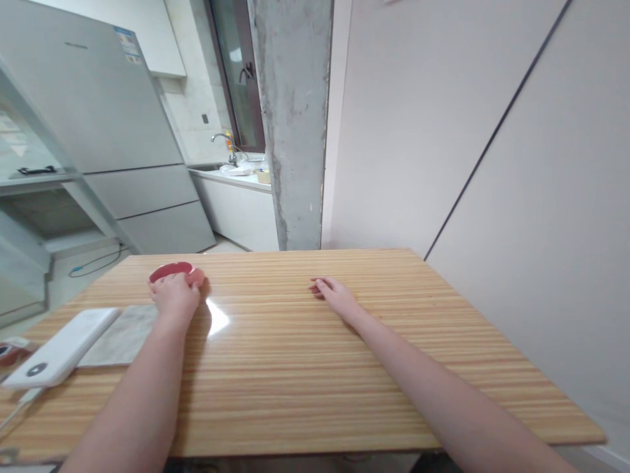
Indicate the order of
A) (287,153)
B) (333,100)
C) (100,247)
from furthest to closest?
(100,247), (287,153), (333,100)

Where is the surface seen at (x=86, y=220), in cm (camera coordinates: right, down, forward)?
(-345.3, -31.5, 276.8)

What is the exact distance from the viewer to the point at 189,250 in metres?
1.546

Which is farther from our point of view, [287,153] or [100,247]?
[100,247]

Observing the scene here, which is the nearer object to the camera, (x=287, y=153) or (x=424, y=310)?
(x=424, y=310)

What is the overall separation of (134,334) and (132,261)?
335 millimetres

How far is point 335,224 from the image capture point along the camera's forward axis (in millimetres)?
819

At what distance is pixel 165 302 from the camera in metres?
0.352

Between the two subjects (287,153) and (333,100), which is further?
(287,153)

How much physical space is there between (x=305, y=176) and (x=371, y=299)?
20.65 inches

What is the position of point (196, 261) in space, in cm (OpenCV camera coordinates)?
(-34.8, 9.6, 56.7)

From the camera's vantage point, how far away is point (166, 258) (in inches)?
23.34

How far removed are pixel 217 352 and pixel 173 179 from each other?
139.3 centimetres

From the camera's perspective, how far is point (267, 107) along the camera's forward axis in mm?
616

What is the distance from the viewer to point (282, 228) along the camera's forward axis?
949 mm

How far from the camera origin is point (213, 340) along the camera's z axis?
0.361m

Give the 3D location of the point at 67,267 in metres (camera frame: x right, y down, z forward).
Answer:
(-2.171, 0.363, 1.601)

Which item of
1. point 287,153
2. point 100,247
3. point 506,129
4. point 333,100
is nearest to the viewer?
point 506,129

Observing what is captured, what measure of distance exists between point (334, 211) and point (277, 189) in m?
0.263

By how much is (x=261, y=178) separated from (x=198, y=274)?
760mm

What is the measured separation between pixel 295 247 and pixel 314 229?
0.213m

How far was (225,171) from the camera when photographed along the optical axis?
1.204m

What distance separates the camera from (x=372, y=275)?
52.6 cm
